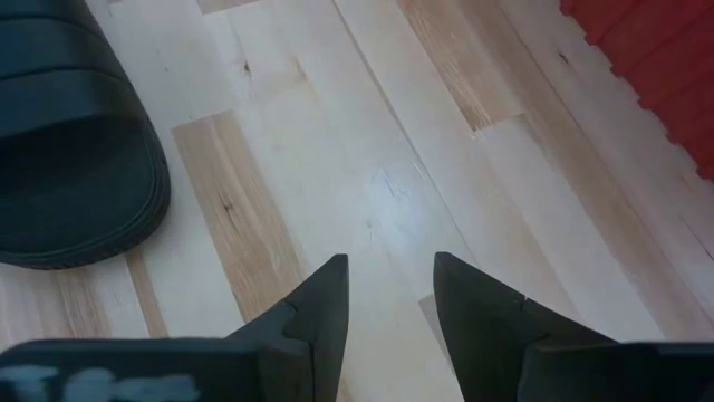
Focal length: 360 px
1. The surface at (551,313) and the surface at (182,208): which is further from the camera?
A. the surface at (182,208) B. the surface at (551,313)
A
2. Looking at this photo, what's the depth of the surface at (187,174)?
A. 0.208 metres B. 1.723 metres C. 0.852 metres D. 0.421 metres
A
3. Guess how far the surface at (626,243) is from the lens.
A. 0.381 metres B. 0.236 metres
B
